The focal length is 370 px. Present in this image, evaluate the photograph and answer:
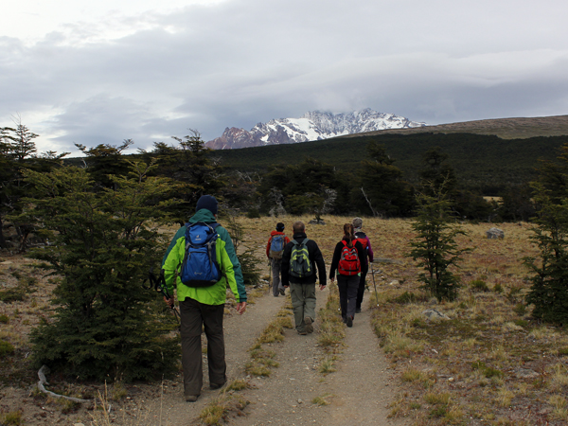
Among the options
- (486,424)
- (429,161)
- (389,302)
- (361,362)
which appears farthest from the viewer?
(429,161)

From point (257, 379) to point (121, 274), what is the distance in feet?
7.82

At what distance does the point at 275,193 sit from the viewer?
41.3 meters

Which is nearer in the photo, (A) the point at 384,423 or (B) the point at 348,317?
(A) the point at 384,423

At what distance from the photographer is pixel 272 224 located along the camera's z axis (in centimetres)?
2841

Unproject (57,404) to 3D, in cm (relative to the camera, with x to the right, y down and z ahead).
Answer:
(-242, 205, 408)

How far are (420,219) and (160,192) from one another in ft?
20.9

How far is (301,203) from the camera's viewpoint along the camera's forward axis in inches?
1322

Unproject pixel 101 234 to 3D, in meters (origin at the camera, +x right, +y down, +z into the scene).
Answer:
(-2.26, 0.26, 4.73)

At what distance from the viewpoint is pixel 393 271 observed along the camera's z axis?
47.8ft

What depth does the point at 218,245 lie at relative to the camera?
4.38 m

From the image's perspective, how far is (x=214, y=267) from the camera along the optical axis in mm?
4263

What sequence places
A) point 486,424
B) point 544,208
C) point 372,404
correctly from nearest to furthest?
point 486,424
point 372,404
point 544,208

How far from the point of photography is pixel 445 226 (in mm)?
8804

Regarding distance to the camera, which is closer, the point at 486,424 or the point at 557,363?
the point at 486,424

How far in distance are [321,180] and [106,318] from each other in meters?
38.0

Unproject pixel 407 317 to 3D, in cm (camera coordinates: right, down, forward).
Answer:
(263, 222, 785)

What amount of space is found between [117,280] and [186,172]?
8.77m

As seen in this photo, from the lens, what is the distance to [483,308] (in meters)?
8.40

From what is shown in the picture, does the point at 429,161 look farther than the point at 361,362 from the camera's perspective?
Yes

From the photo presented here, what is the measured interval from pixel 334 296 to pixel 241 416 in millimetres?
6677

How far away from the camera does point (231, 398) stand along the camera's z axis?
177 inches

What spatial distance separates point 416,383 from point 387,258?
12.2 meters
